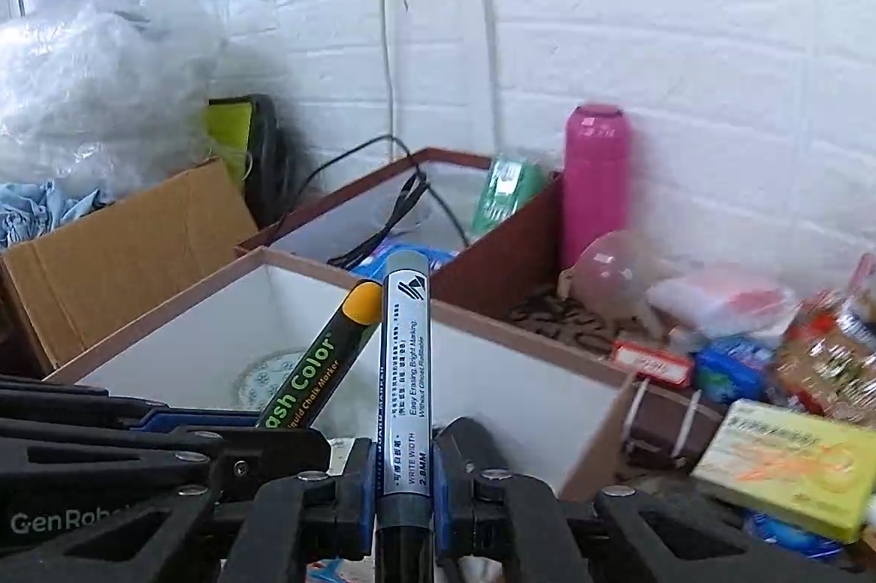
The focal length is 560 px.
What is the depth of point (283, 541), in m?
0.072
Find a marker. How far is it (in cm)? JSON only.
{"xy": [306, 391], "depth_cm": 19.1}
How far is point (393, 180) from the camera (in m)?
0.616
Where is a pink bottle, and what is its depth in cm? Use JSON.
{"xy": [598, 130], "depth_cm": 45.6}
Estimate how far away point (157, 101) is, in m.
0.654
